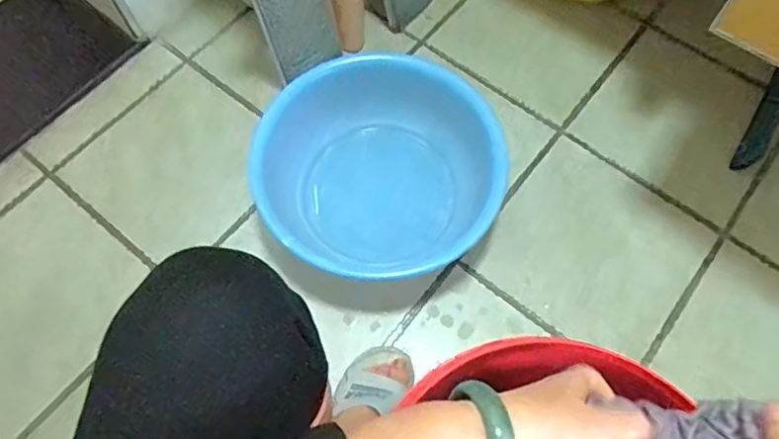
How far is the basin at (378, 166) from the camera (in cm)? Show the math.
Edge pixels: (248, 166), (509, 166)
True span ≈ 39.9 cm
Span in pixels = 509 - 248 = 261 px
Focal length ≈ 560 px
Depth = focal length · true span / span in pixels = 560 · 39.9 / 261 = 85.6 cm
